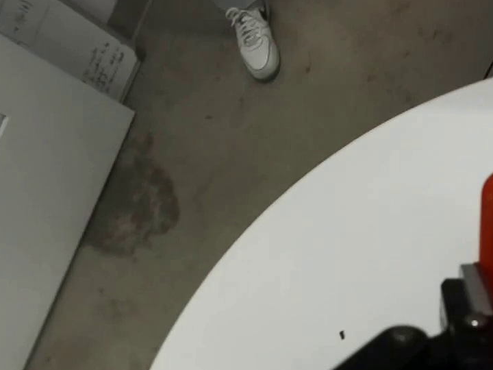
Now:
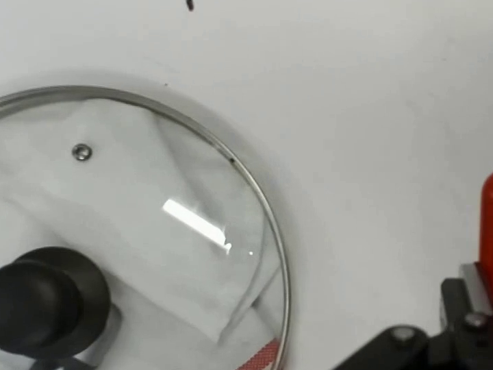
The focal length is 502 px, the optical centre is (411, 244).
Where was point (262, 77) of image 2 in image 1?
out of view
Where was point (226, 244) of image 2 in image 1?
out of view
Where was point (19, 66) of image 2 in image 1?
out of view
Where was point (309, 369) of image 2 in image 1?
out of view
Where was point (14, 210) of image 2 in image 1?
out of view
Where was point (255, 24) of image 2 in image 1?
hidden
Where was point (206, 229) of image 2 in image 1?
out of view
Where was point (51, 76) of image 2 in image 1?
out of view
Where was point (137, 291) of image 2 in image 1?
out of view
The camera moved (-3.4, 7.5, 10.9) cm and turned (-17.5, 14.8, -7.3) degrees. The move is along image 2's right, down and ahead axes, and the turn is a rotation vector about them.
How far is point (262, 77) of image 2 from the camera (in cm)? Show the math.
Match in image 1: out of view, so can't triangulate
Depth by eye ≈ 29.9 cm
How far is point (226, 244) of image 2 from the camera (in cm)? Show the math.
Match in image 1: out of view, so can't triangulate
Depth by eye ≈ 29.1 cm
